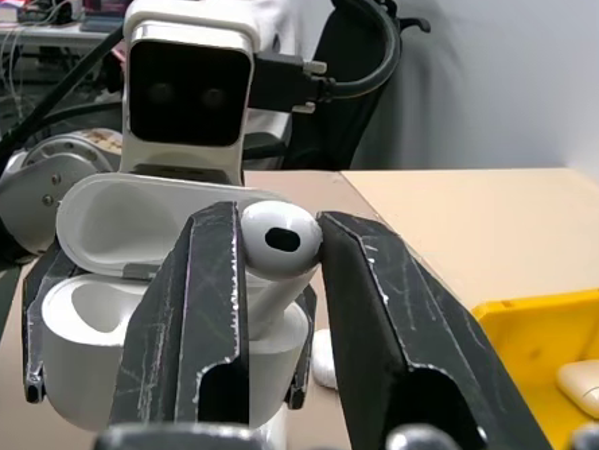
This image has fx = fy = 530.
What's the distance from my viewpoint to the spot at pixel (147, 14)? Tell me briefly.
=> 16.2 centimeters, roughly.
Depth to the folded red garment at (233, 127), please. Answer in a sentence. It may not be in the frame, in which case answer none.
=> none
Estimate depth: the spot at pixel (594, 303). Answer in a sentence.
=> The spot at pixel (594, 303) sits about 40.5 centimeters away.
